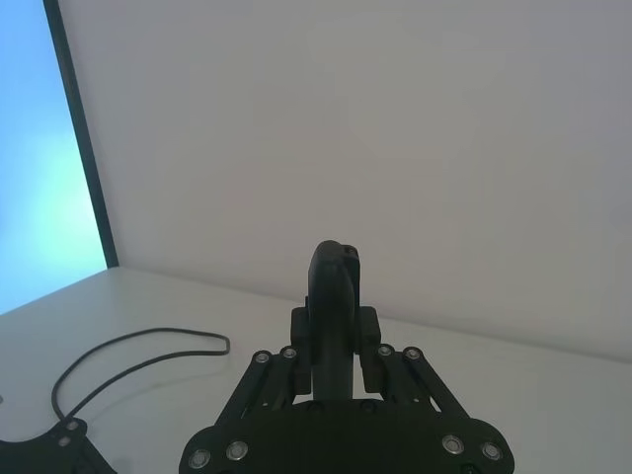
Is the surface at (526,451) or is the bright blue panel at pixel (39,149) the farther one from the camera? bright blue panel at pixel (39,149)
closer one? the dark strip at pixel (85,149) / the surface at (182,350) surface at (182,350)
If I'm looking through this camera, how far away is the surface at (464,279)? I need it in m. 0.551
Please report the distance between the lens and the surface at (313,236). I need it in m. 0.618
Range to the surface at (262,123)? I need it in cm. 58.3
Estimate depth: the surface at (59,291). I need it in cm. 69.2
